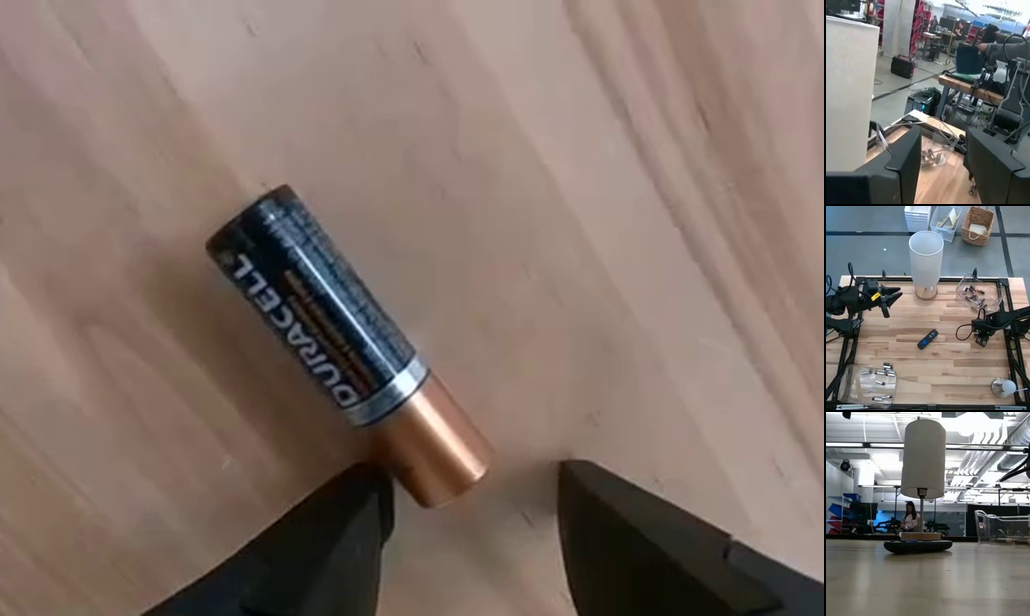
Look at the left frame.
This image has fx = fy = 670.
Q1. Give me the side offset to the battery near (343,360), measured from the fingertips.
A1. 0.020m to the left

